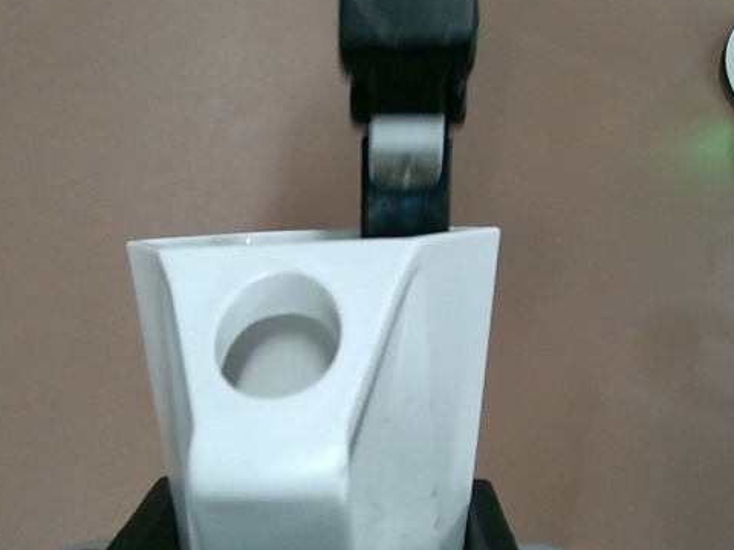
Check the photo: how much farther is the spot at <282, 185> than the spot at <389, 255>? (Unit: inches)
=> About 18.3 inches.
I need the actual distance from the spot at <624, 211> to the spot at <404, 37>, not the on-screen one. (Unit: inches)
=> About 21.6 inches.
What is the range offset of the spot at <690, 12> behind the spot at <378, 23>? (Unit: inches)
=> About 21.2 inches.
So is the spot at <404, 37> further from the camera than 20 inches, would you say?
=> No.
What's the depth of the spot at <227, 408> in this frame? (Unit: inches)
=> About 4.1 inches.
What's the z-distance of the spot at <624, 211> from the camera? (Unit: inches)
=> About 25.8 inches.
